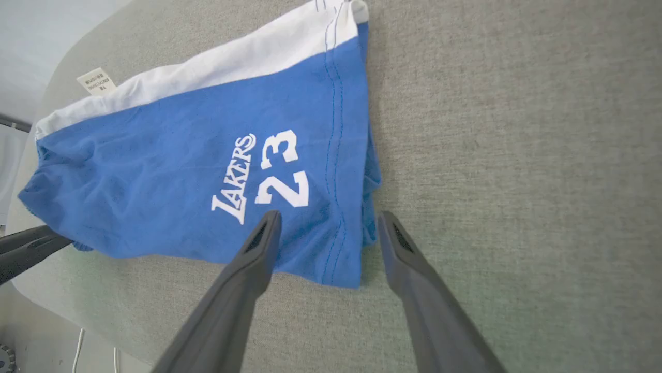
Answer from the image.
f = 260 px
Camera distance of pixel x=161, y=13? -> about 27.9 cm
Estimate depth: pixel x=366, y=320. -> about 12.3 cm
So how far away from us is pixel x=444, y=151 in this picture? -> about 12.1 cm
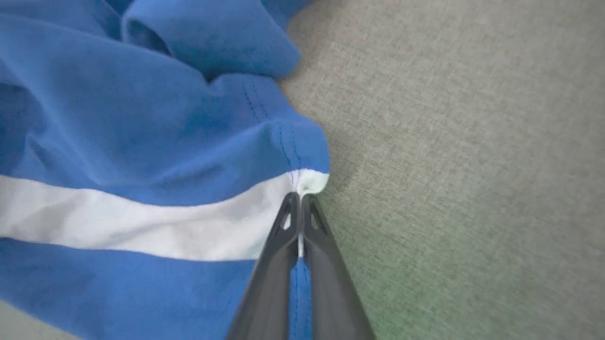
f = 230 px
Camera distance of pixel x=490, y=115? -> about 11.0 cm
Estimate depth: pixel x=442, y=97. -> about 11.5 cm
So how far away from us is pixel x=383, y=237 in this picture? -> about 10.9 cm
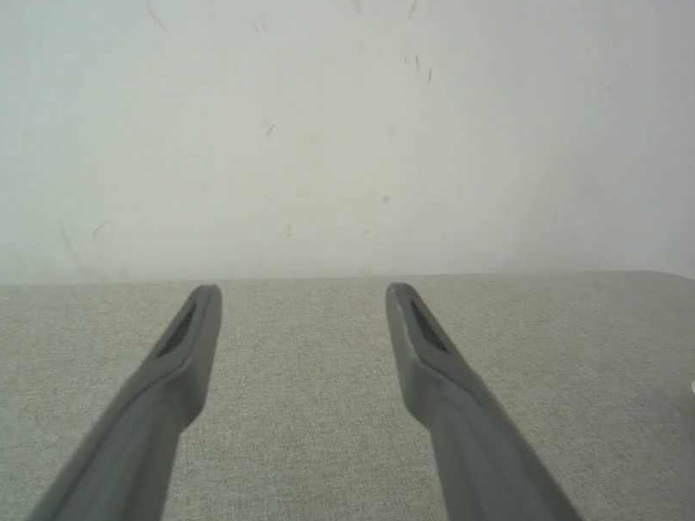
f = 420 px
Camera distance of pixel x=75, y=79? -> about 39.0 cm
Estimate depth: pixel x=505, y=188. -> about 60.0 cm
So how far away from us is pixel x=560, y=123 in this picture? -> about 56.9 cm
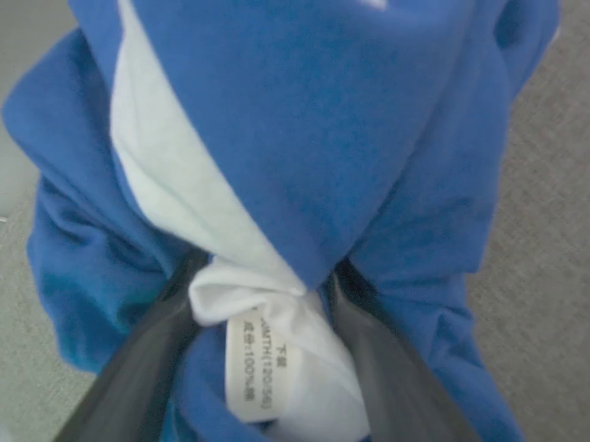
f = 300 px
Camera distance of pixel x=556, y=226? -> about 10.1 cm
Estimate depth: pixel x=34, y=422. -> about 12.5 cm
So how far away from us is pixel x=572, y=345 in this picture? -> about 9.8 cm
